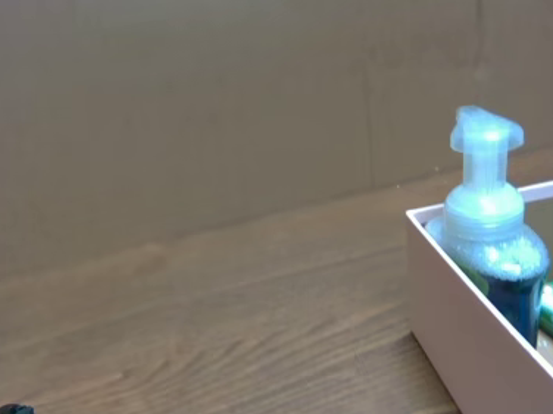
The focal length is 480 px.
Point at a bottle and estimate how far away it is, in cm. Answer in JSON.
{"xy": [493, 247], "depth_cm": 26.0}
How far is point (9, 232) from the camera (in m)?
0.576
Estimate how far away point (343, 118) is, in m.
0.579
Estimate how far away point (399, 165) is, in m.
0.620
